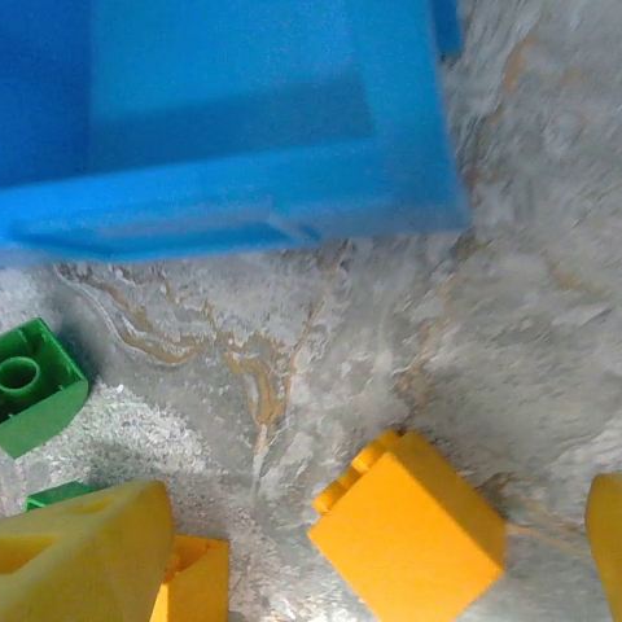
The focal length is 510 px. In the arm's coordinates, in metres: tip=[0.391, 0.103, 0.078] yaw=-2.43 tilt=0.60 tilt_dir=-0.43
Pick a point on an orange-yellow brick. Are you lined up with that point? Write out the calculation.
Orange-yellow brick: pixel (408, 534)
Spot straight below the gripper: (415, 467)
Error right in the picture ≈ -0.002 m
Error up in the picture ≈ -0.016 m
Picture right, in the arm's axes = (cos(yaw), sin(yaw)) = (cos(-2.43), sin(-2.43)) = (-0.757, -0.653)
Picture up, in the arm's axes = (-sin(yaw), cos(yaw)) = (0.653, -0.757)
Move = error right · picture right + error up · picture up = -0.002 · (-0.757, -0.653) + (-0.016) · (0.653, -0.757) = (-0.009, 0.013) m
Goal = tip + move = (0.391, 0.103) + (-0.009, 0.013) = (0.382, 0.116) m
Length of the move = √((-0.009)² + 0.013²) = 0.016 m
Lined up (within 0.02 m)? 0.016 < 0.02, so yes
